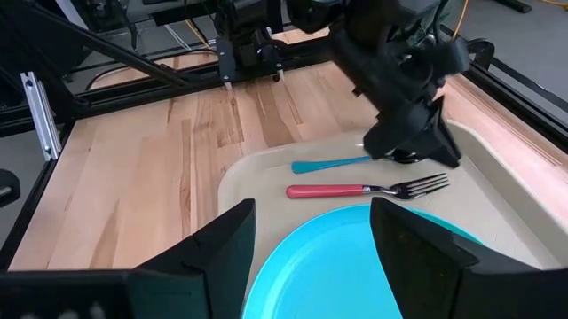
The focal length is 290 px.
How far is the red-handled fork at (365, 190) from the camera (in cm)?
35.9
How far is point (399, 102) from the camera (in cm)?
26.9
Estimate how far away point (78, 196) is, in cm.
41.5
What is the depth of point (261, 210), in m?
0.36
